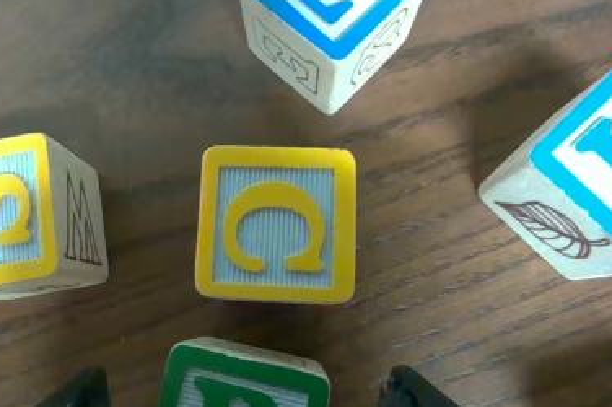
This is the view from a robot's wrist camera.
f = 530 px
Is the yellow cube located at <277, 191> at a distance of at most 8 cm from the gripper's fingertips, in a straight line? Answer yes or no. Yes
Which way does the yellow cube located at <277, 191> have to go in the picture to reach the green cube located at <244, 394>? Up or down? Down
